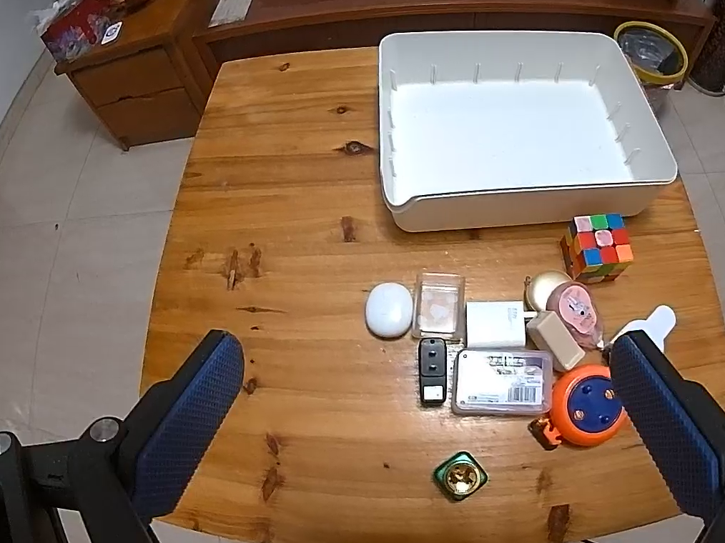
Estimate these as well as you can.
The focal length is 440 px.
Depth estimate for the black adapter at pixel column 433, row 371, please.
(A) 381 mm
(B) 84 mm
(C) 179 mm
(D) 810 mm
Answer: (A) 381 mm
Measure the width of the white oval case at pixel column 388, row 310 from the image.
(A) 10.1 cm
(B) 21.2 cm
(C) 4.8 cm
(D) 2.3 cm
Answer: (C) 4.8 cm
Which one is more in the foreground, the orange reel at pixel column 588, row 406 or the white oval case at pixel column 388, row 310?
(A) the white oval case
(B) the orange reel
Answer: (B) the orange reel
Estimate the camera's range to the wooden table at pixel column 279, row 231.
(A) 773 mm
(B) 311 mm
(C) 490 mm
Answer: (C) 490 mm
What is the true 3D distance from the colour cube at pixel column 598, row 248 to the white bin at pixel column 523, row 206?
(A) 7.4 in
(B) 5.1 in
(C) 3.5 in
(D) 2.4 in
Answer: (C) 3.5 in
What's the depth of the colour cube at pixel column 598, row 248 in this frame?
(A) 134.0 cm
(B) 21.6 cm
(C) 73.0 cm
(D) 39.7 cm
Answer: (D) 39.7 cm
